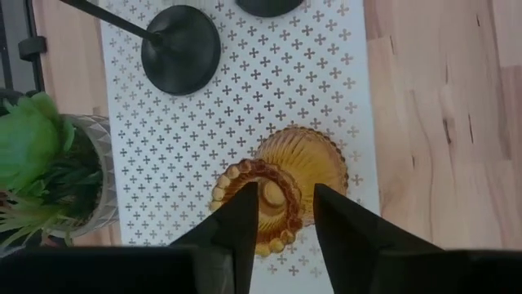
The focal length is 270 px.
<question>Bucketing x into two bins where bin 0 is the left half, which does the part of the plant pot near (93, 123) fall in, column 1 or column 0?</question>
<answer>Column 0</answer>
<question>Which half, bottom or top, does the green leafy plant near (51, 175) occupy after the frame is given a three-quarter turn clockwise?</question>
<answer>Bottom</answer>
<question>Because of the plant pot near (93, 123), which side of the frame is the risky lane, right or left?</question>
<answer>Left</answer>
